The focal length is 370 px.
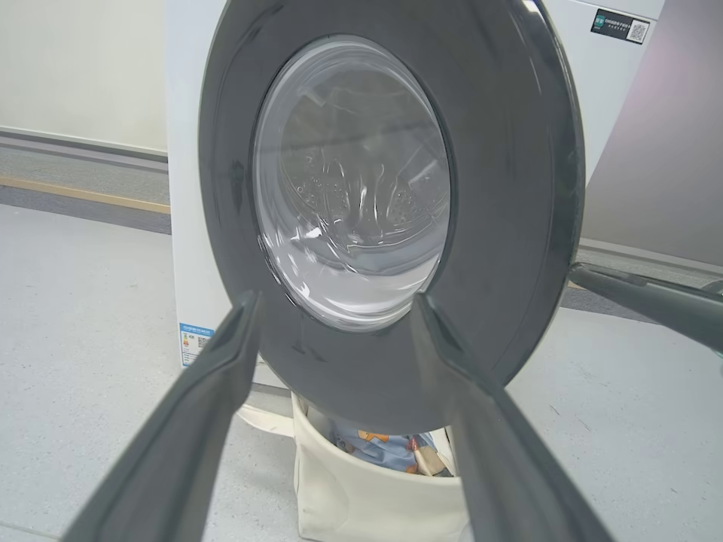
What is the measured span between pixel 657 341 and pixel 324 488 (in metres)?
1.155

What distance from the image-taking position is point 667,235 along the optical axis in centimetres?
145.2

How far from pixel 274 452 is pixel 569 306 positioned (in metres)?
1.019

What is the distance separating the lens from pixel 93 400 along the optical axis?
2.216 ft

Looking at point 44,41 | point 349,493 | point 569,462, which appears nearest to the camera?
point 349,493

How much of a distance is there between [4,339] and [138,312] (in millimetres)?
270

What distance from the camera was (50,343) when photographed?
0.776 meters

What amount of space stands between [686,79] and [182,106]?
1.545 metres

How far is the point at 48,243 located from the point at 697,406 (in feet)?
6.209

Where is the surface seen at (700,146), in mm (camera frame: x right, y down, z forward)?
(1197, -440, 1273)

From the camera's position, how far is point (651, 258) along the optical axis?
141.1cm

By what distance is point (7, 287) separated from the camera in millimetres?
904

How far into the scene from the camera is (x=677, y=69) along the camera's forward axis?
45.93 inches

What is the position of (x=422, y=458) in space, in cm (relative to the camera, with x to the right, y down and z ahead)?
(8.2, 25.6, 51.0)

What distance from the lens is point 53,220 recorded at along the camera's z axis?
1249 millimetres

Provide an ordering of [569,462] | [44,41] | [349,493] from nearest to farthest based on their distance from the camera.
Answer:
1. [349,493]
2. [569,462]
3. [44,41]

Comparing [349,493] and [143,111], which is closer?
[349,493]

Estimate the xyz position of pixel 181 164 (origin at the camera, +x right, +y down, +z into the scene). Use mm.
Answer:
(-255, -151, 509)

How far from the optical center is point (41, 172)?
1179 millimetres

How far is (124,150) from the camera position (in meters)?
1.147

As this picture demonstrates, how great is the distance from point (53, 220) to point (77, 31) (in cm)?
65.0

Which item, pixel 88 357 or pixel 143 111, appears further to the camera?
pixel 143 111
